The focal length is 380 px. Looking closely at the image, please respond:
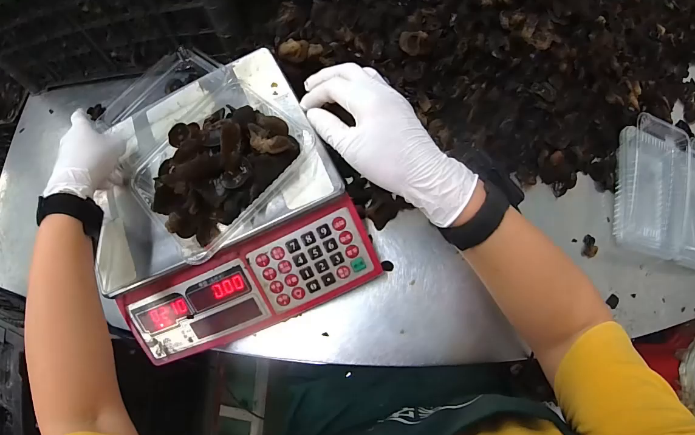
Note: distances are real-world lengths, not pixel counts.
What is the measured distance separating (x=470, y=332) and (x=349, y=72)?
0.33 metres

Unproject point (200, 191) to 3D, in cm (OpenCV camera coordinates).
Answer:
(-13.3, -2.2, 32.1)

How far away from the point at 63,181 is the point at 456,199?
0.33m

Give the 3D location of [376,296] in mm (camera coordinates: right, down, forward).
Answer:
(36, 96, 449)

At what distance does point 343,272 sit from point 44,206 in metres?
0.31

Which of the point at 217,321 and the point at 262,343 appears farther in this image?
the point at 262,343

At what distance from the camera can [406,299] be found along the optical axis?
1.459 feet

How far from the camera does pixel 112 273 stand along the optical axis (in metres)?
0.35

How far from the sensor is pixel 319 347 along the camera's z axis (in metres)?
0.44

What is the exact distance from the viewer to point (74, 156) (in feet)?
0.91

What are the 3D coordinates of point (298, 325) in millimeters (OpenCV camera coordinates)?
(-57, 134, 447)

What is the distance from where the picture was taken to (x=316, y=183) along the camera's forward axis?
0.37 m

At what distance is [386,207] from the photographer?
46.4cm

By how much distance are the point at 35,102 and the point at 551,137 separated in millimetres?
975

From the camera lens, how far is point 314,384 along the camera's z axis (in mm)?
481

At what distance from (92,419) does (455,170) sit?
0.34 m

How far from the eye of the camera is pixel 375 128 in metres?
0.28

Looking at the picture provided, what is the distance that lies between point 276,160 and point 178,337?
242 millimetres

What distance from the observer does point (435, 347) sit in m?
0.43
